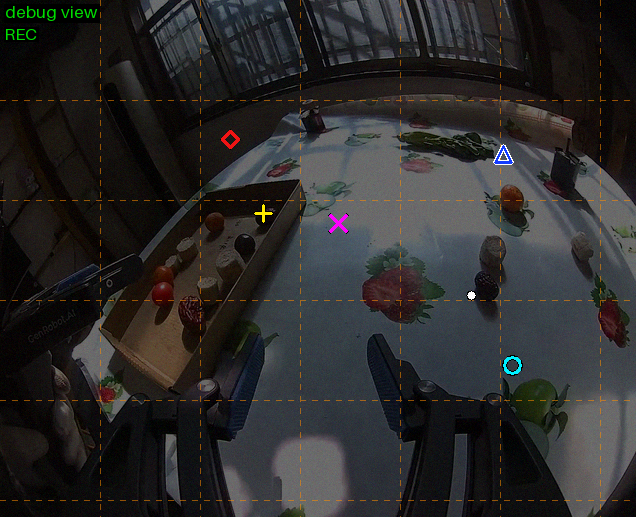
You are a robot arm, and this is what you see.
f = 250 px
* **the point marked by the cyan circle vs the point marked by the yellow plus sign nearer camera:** the point marked by the cyan circle
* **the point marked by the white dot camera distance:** 18.1cm
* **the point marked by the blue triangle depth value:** 32.1cm
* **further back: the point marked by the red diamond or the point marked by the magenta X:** the point marked by the red diamond
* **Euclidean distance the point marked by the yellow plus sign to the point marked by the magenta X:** 10.1cm
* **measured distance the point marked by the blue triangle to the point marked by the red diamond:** 164.4cm
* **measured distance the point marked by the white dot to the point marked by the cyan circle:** 7.3cm
